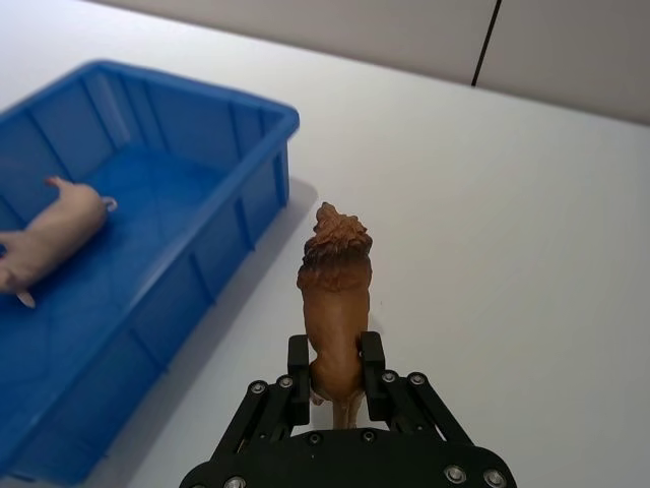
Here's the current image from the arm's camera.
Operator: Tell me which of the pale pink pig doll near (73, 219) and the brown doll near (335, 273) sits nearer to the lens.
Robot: The brown doll.
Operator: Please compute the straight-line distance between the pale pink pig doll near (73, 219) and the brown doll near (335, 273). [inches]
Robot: roughly 7.6in
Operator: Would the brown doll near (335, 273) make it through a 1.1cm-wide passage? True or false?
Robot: False
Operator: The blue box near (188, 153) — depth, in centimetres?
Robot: Approximately 32.5cm.
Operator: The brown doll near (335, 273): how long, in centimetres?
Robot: I'd say 7.5cm.
